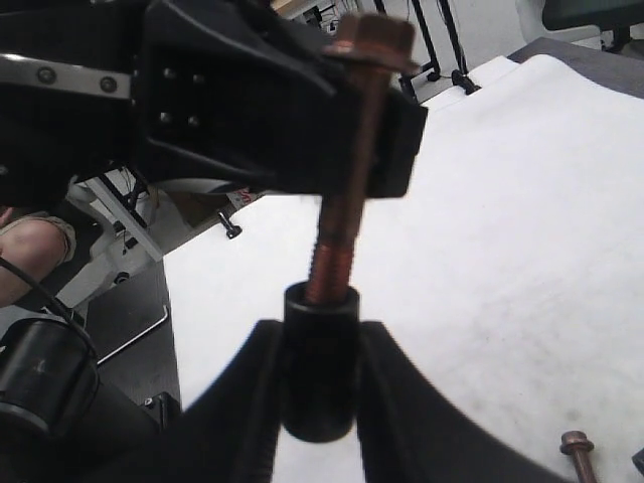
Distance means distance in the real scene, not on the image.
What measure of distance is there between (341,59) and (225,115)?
4.6cm

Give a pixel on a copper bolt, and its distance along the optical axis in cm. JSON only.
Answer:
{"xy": [359, 151], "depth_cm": 10.1}

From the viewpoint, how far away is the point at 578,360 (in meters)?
0.369

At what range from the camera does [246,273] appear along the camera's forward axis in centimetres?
62.9

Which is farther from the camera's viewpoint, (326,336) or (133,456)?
(326,336)

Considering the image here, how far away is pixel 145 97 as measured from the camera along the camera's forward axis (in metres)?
0.136

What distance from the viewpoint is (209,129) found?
5.58 inches

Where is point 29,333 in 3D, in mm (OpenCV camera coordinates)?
(-245, 94, 414)

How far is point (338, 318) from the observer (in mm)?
104

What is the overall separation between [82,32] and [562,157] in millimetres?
513

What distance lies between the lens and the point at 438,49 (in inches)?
99.97

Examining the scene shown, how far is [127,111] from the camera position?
5.78 inches

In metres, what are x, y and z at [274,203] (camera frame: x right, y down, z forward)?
(-0.073, -0.024, 0.727)

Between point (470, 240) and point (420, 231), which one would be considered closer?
point (470, 240)

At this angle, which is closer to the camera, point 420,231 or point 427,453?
point 427,453

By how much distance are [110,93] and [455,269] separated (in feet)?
1.319

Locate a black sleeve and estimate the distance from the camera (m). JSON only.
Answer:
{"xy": [320, 373], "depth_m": 0.105}

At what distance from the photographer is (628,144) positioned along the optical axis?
51.2 cm

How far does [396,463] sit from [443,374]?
0.359 meters
